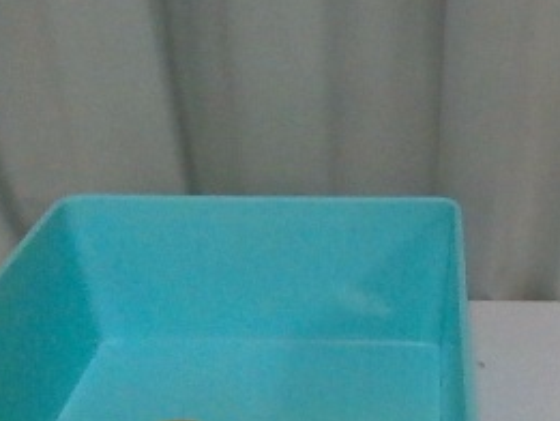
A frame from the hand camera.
How far from the camera would you say the spot at 400,398 is in millimetres? Answer: 500 mm
How far from the camera would you say the spot at 1,108 is in millimetres? Answer: 573 mm
How far from the camera would you say the spot at 234,190 is in millimetres? Answer: 579 mm
How far from the camera would you say the spot at 183,392 is in millimetres? Answer: 522 mm
